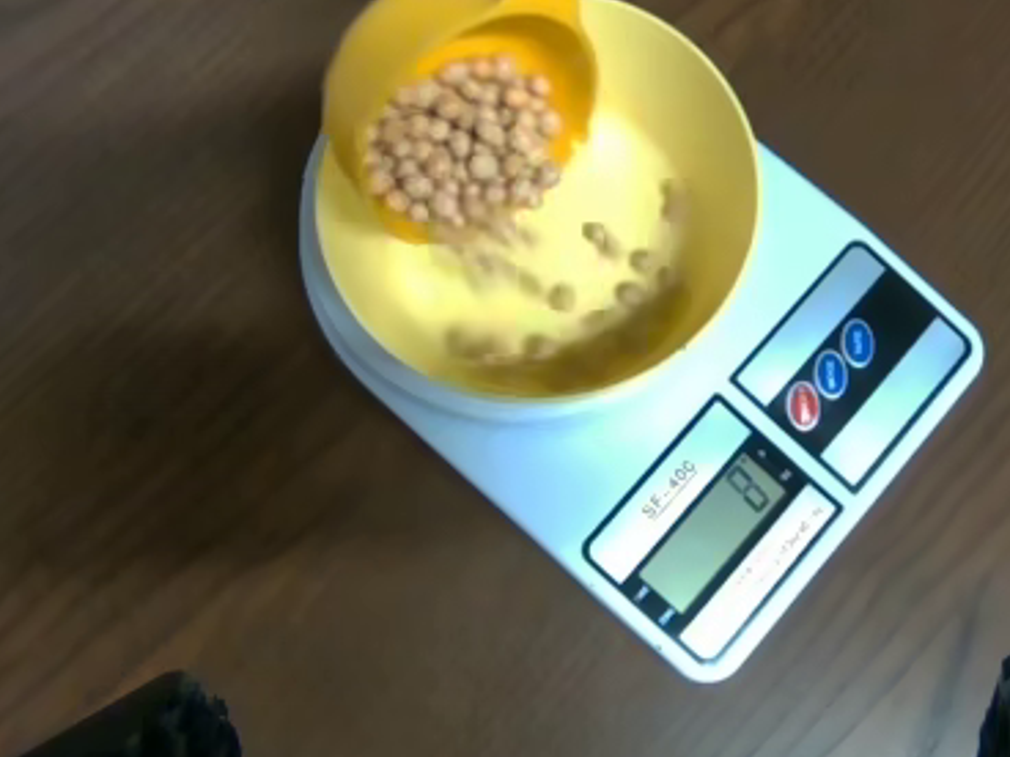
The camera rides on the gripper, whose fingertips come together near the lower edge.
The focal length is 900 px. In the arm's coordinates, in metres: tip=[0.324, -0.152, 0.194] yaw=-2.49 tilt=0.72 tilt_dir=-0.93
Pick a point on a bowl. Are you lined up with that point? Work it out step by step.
Bowl: at (703, 190)
Spot straight below the gripper: (597, 677)
Error right in the image ≈ 0.030 m
Error up in the image ≈ 0.143 m
Image right, in the arm's axes = (cos(yaw), sin(yaw)) = (cos(-2.49), sin(-2.49)) = (-0.795, -0.606)
Image up, in the arm's axes = (-sin(yaw), cos(yaw)) = (0.606, -0.795)
Move = error right × image right + error up × image up = 0.030 × (-0.795, -0.606) + 0.143 × (0.606, -0.795) = (0.063, -0.132) m
Goal = tip + move = (0.324, -0.152) + (0.063, -0.132) = (0.387, -0.284) m
Distance to move = √(0.063² + (-0.132)²) = 0.146 m
Lined up (within 0.02 m)? 0.146 ≥ 0.02, so no
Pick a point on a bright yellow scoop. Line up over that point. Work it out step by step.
Bright yellow scoop: at (478, 119)
Spot straight below the gripper: (597, 677)
Error right in the image ≈ -0.030 m
Error up in the image ≈ 0.131 m
Image right, in the arm's axes = (cos(yaw), sin(yaw)) = (cos(-2.49), sin(-2.49)) = (-0.795, -0.606)
Image up, in the arm's axes = (-sin(yaw), cos(yaw)) = (0.606, -0.795)
Move = error right × image right + error up × image up = -0.030 × (-0.795, -0.606) + 0.131 × (0.606, -0.795) = (0.103, -0.086) m
Goal = tip + move = (0.324, -0.152) + (0.103, -0.086) = (0.427, -0.238) m
Distance to move = √(0.103² + (-0.086)²) = 0.134 m
Lined up already (within 0.02 m)? 0.134 ≥ 0.02, so no
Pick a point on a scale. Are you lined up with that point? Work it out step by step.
Scale: at (808, 508)
Spot straight below the gripper: (597, 677)
Error right in the image ≈ 0.068 m
Error up in the image ≈ 0.054 m
Image right, in the arm's axes = (cos(yaw), sin(yaw)) = (cos(-2.49), sin(-2.49)) = (-0.795, -0.606)
Image up, in the arm's axes = (-sin(yaw), cos(yaw)) = (0.606, -0.795)
Move = error right × image right + error up × image up = 0.068 × (-0.795, -0.606) + 0.054 × (0.606, -0.795) = (-0.021, -0.084) m
Goal = tip + move = (0.324, -0.152) + (-0.021, -0.084) = (0.303, -0.236) m
Distance to move = √((-0.021)² + (-0.084)²) = 0.087 m
Lined up (within 0.02 m)? 0.087 ≥ 0.02, so no
